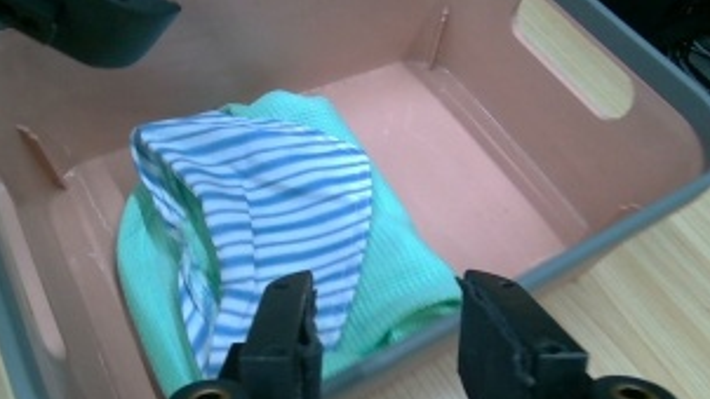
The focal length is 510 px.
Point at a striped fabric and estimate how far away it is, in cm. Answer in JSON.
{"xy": [257, 184], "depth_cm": 23.9}
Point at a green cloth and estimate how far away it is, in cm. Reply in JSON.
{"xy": [405, 296], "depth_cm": 21.7}
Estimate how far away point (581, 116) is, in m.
0.258
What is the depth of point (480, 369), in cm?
9.0
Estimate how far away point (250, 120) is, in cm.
25.3
